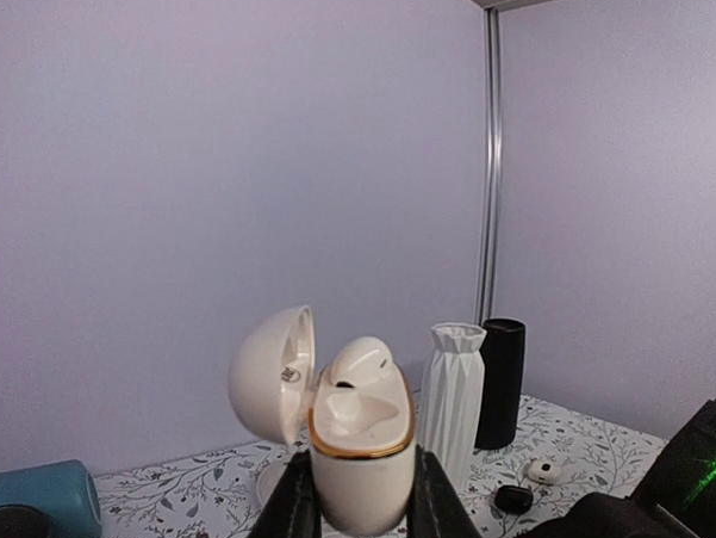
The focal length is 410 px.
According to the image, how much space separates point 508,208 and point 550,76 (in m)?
0.330

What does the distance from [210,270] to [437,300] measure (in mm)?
502

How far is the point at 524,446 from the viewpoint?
0.618m

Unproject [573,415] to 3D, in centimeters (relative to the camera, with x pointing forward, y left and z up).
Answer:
(71.2, -43.8, -30.0)

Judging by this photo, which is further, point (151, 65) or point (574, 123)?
point (574, 123)

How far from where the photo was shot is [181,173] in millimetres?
506

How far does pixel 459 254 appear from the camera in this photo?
0.899 metres

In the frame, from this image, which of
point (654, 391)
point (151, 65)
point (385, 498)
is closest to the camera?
point (385, 498)

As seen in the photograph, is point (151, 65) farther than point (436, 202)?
No

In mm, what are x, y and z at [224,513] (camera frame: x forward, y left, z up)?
(438, 171, -313)

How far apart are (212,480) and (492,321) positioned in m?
0.502

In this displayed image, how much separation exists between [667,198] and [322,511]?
2.705 ft

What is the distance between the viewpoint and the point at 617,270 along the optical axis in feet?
2.322

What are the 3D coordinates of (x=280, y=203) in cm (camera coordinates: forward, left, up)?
(60.8, 11.8, 10.0)

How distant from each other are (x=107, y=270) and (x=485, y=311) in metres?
0.821

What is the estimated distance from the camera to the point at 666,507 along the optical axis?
0.162 metres

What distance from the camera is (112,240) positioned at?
45.9cm

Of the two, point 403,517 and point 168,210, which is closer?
point 403,517

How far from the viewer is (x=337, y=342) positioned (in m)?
0.710

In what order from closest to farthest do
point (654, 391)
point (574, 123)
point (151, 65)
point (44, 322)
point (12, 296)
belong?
point (12, 296)
point (44, 322)
point (151, 65)
point (654, 391)
point (574, 123)

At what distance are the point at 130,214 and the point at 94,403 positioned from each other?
0.867 feet

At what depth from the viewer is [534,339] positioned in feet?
2.859

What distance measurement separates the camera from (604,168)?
28.12 inches
